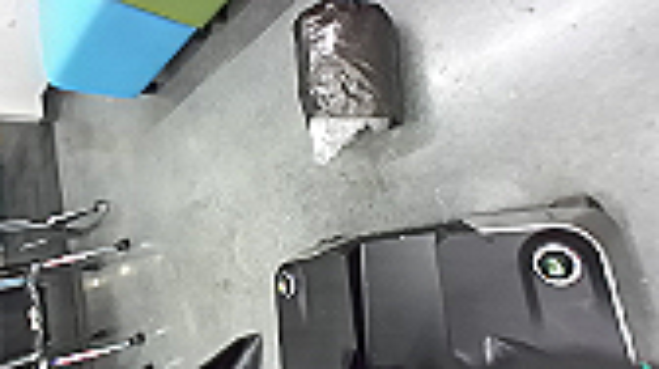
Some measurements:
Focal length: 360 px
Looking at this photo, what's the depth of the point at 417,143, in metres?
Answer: 0.92
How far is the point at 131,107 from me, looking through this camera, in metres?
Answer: 1.91
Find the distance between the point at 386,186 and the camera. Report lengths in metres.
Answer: 0.98
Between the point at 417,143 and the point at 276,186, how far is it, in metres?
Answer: 0.54
